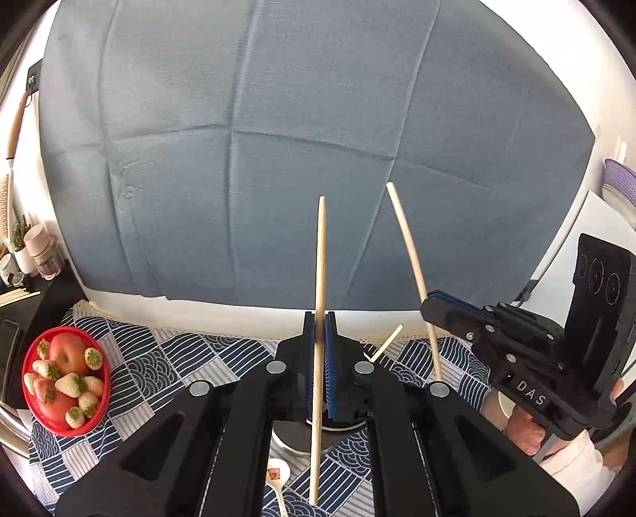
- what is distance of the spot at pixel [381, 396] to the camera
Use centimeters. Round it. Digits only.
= 6
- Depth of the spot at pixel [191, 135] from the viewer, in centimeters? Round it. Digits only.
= 24
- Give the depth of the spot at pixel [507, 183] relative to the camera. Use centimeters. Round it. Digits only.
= 32
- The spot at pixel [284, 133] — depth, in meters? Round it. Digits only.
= 0.26
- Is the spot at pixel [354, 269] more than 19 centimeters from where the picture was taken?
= Yes
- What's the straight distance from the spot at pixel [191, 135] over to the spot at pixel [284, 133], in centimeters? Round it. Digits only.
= 11
